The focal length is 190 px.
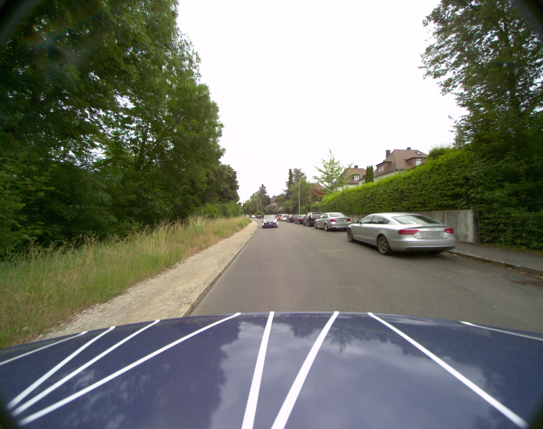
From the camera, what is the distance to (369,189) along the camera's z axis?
14.8 meters

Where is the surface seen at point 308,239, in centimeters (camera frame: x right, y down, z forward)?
(219, 136, 1154)

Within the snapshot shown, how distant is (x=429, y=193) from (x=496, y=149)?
98.0 inches

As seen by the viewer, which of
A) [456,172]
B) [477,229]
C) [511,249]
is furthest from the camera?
[456,172]

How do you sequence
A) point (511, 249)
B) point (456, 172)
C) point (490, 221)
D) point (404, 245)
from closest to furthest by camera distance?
point (404, 245) < point (511, 249) < point (490, 221) < point (456, 172)

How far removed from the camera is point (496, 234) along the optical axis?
6.60 metres

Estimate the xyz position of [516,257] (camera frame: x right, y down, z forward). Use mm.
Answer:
(7298, 1221, 5708)

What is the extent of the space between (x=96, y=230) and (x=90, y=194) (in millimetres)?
3076

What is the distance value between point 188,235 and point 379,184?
13.0 meters

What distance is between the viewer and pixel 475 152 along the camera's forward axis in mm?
7386

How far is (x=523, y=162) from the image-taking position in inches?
243

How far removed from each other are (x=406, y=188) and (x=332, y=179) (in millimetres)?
25352

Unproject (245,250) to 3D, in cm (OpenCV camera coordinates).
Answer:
(-123, 151, 862)

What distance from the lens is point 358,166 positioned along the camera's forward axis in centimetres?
5171

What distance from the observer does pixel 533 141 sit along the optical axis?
19.7 ft

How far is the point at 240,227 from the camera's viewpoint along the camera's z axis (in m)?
17.7

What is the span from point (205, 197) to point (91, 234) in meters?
16.5

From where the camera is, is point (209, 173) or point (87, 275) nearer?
point (87, 275)

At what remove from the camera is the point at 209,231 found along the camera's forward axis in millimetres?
9087

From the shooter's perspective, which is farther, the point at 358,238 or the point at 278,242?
the point at 278,242

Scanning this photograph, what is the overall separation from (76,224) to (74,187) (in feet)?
10.7

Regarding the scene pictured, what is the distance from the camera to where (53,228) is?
7.65 meters

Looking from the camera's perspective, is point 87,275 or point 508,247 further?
point 508,247
